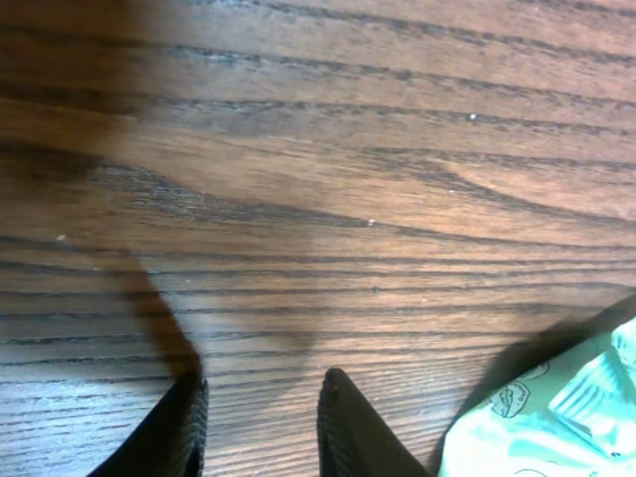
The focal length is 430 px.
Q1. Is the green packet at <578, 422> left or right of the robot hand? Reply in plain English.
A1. The answer is right.

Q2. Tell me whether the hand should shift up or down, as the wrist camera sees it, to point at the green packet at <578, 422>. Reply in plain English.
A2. Down, toward the green packet at <578, 422>.

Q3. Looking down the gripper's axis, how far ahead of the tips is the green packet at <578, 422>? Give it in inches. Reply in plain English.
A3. I'd say 0.8 in.

